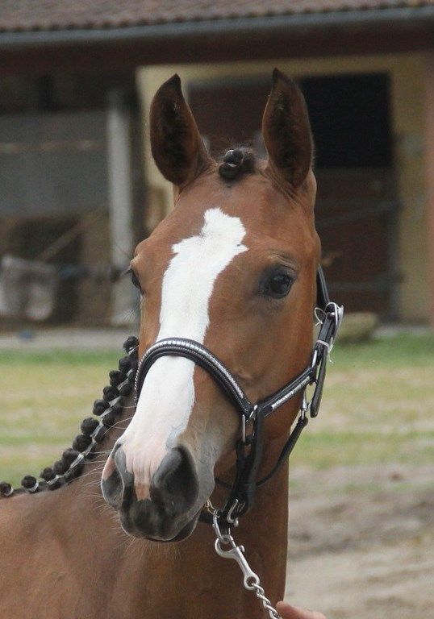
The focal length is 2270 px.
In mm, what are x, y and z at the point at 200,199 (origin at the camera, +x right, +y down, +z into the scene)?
(-40, -268, 5512)

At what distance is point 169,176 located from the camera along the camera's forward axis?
5840 millimetres

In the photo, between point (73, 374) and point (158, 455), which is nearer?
point (158, 455)

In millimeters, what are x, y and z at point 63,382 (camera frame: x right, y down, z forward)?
(-1504, 715, 22203)

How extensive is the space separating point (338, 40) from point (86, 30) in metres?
2.99

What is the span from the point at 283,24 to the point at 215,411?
2115cm

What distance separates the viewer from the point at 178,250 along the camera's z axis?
5.23 meters

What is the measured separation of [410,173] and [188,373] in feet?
82.4

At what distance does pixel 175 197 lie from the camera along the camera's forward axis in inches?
230

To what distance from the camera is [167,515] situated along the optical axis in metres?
4.59

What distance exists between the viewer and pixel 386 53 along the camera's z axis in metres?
27.4

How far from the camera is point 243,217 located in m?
5.38

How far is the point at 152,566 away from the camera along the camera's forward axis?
209 inches

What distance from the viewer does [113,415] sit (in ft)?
18.7

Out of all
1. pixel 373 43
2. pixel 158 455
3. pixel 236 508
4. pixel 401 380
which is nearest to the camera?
pixel 158 455

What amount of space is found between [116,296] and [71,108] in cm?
340

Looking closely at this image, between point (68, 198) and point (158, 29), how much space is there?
223 inches

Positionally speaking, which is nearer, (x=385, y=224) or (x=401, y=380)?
(x=401, y=380)

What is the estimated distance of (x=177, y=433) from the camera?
183 inches

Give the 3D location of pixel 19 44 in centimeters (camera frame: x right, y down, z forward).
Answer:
(-237, -318, 2727)

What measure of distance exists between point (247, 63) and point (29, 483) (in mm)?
23425

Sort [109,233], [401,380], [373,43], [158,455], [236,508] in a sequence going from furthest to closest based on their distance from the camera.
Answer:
[109,233] > [373,43] > [401,380] > [236,508] > [158,455]

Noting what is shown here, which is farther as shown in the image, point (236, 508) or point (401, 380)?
point (401, 380)
